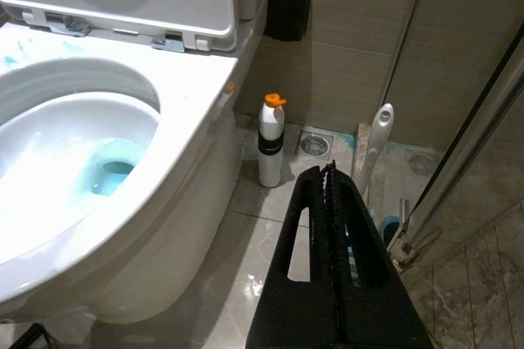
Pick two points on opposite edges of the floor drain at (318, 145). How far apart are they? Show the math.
True span ~ 9.6 cm
Endpoints: (298, 142), (330, 148)
Span in pixels = sqrt((330 - 298)**2 + (148 - 142)**2) = 33 px
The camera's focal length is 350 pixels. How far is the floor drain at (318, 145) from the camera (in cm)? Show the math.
Distance from the camera = focal length * true span / span in pixels = 350 * 9.6 / 33 = 101.8 cm
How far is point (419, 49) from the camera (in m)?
0.740
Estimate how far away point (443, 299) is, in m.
0.764
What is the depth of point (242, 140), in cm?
104.5
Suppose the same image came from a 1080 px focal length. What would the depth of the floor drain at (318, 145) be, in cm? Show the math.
Distance from the camera = focal length * true span / span in pixels = 1080 * 9.6 / 33 = 314.2 cm
